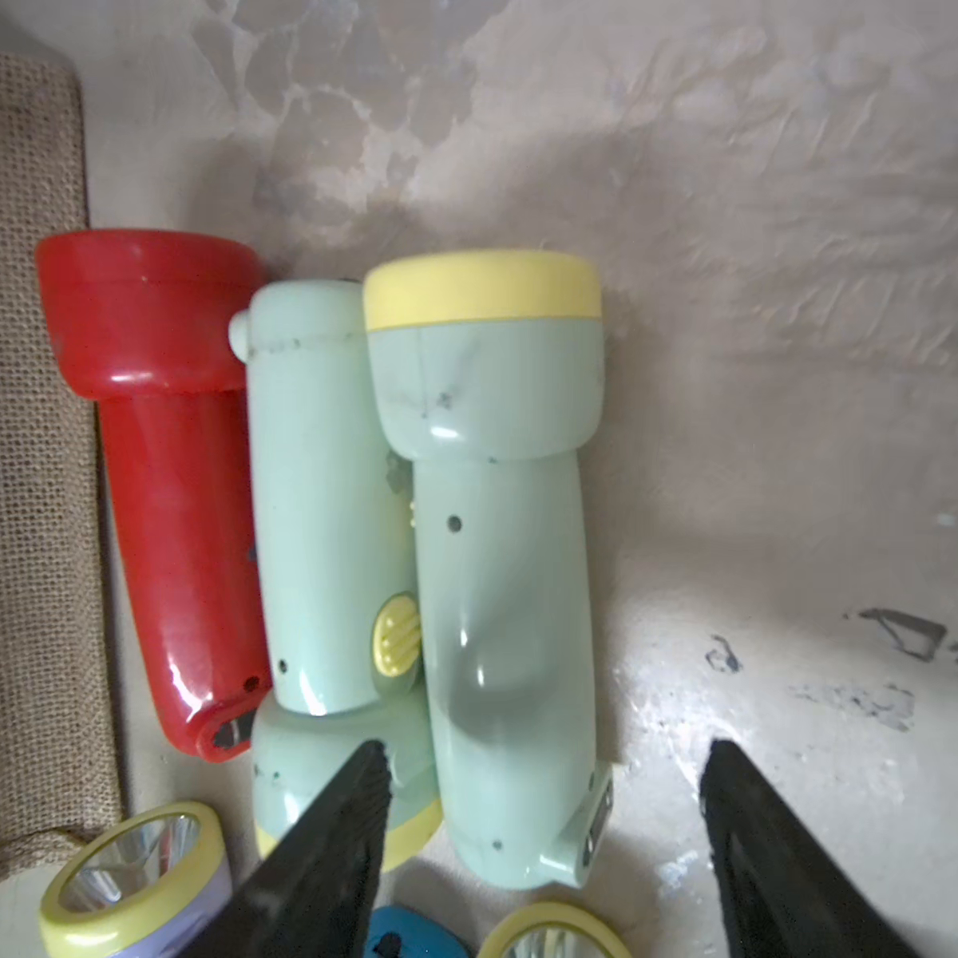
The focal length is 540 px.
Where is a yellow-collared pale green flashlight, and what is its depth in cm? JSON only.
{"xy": [505, 580], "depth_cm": 9.9}
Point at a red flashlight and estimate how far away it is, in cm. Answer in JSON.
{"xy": [155, 465], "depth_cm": 12.6}
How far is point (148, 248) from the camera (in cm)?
11.4
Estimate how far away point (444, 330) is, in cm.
8.8
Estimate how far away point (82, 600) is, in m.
0.183
